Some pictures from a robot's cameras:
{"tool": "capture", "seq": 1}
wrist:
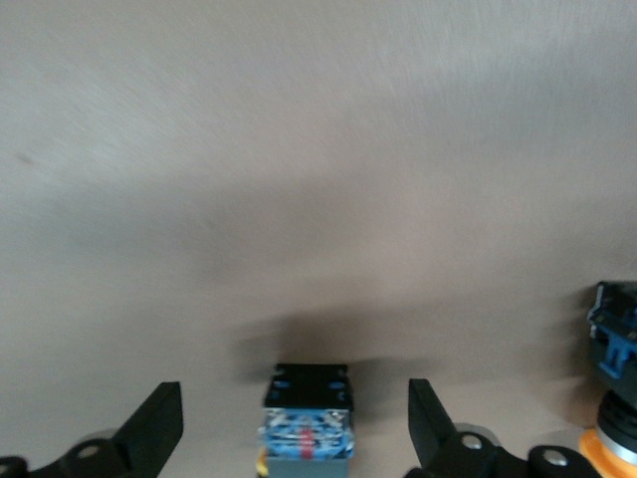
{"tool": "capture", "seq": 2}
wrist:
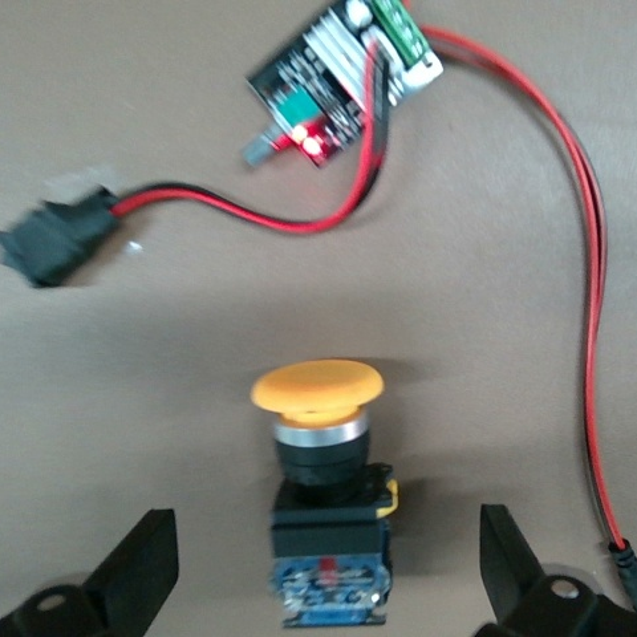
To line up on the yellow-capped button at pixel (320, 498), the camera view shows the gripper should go up.
